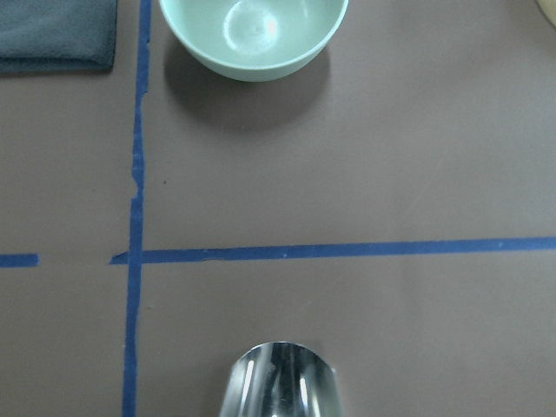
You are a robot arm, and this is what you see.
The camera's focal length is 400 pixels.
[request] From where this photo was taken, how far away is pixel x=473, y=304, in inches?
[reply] 12 in.
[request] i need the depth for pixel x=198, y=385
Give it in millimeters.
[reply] 290 mm.
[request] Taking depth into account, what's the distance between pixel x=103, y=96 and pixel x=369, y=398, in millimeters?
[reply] 309 mm.
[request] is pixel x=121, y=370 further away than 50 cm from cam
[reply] No.
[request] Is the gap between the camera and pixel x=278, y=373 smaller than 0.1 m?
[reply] No.
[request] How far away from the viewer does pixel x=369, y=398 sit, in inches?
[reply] 12 in.
